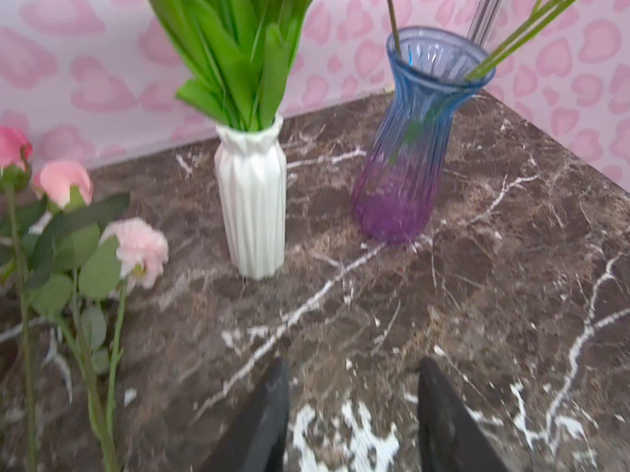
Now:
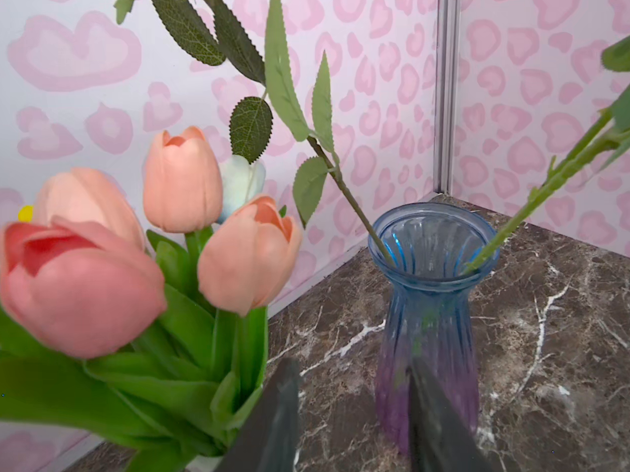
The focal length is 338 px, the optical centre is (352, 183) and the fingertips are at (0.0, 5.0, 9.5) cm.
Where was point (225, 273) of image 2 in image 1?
out of view
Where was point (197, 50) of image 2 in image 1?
out of view
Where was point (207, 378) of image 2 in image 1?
[247, 61]
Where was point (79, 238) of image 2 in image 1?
out of view
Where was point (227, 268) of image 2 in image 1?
out of view
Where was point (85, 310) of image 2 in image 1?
out of view
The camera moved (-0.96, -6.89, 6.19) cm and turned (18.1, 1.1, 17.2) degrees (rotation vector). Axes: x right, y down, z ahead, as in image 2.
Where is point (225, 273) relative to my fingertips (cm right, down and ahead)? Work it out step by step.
Match in image 1: out of view, so can't triangulate
Depth ≈ 11.5 cm
Right of the camera ≈ -4.3 cm
Down from the camera ≈ 2.9 cm
From the fingertips = (right, down, depth) − fingertips = (-4.3, 2.9, 11.5) − (0.0, 5.0, 9.5) = (-4.3, -2.1, 2.0) cm
Between the fingers? no
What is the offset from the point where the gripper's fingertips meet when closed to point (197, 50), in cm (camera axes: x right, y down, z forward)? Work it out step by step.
Match in image 1: out of view, so can't triangulate
Depth ≈ 17.8 cm
Right of the camera ≈ -8.2 cm
Down from the camera ≈ -6.5 cm
From the fingertips = (right, down, depth) − fingertips = (-8.2, -6.5, 17.8) − (0.0, 5.0, 9.5) = (-8.2, -11.5, 8.3) cm
Between the fingers? no
